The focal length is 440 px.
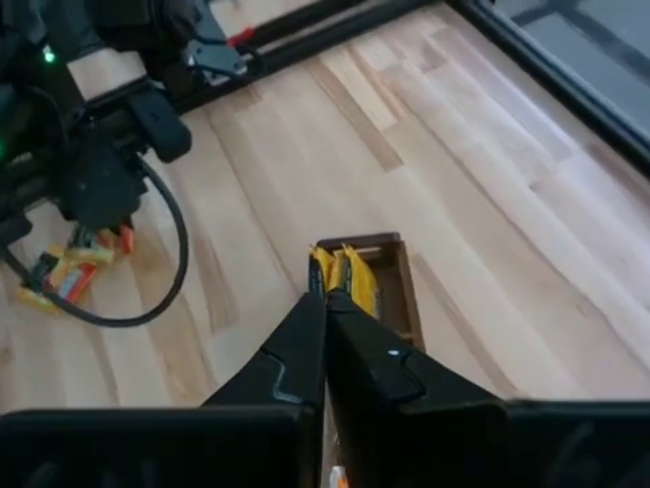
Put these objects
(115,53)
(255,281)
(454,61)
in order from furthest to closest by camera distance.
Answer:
(115,53), (454,61), (255,281)

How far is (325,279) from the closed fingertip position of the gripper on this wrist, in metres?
0.23

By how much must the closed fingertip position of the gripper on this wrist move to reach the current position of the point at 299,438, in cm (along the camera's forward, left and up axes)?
(-7.6, 0.3, 0.3)

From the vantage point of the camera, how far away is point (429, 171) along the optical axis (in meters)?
0.47

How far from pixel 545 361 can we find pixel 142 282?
1.224ft

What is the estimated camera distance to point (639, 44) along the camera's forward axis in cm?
171.6

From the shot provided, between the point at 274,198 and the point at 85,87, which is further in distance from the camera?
the point at 85,87

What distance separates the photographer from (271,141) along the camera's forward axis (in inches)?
19.85

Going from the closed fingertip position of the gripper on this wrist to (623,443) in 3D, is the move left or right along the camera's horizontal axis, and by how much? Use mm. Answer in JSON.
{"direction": "right", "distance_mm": 22}

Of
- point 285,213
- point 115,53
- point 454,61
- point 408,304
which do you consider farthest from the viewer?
point 115,53

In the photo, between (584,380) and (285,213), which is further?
(285,213)

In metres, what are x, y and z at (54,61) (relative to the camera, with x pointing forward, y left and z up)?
(0.278, 0.181, 0.122)

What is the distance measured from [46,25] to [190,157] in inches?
9.47

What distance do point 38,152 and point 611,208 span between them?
1.622ft

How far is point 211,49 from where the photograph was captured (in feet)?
1.78

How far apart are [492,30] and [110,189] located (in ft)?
1.59

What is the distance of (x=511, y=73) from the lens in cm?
52.2

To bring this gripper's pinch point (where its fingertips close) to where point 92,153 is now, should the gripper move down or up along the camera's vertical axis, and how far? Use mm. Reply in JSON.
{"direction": "up", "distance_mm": 85}

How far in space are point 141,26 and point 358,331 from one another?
1.431 feet

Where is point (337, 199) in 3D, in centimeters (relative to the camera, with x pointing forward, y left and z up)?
(46.1, -1.2, 4.6)

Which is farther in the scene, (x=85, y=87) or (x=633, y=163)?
(x=85, y=87)

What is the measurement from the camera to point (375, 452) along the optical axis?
2.75 inches

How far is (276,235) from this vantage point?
44.8 cm

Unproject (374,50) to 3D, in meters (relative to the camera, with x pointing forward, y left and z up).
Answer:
(0.560, -0.061, 0.244)

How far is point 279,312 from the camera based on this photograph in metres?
0.41

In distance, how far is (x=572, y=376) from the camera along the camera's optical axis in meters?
0.37

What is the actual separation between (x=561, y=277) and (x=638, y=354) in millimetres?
81
